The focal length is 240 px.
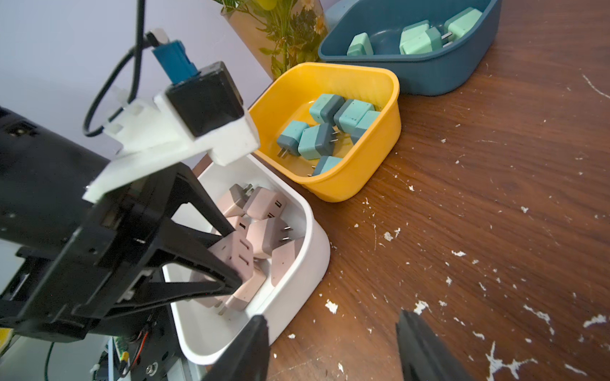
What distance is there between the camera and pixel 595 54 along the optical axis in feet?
0.758

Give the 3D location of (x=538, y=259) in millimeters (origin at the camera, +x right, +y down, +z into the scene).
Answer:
(181, 50, 172)

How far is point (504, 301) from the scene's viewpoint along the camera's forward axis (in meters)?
0.170

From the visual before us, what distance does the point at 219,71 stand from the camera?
12.8 centimetres

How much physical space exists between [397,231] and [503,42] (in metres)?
0.296

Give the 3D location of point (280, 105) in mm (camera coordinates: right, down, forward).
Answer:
(-39, -138, 425)

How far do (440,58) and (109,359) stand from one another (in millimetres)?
549

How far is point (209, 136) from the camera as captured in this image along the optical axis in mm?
140

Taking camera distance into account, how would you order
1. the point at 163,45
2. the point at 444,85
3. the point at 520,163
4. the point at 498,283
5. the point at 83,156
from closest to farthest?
the point at 163,45
the point at 83,156
the point at 498,283
the point at 520,163
the point at 444,85

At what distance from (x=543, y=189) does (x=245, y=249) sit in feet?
0.868

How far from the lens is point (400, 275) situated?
0.221 m

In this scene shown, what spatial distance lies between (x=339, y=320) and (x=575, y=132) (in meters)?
0.275

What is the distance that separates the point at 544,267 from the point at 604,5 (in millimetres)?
328

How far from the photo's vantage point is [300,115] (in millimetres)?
442

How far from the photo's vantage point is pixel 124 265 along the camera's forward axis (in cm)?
13.6

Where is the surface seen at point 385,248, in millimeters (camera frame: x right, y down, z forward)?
(84, 56, 241)

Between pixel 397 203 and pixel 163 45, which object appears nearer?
pixel 163 45

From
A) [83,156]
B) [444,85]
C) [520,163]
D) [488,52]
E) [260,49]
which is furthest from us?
[260,49]

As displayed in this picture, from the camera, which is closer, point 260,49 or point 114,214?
point 114,214

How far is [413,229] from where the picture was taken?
0.237 meters

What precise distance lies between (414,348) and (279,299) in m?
0.152

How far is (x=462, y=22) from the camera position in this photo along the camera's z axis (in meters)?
0.301
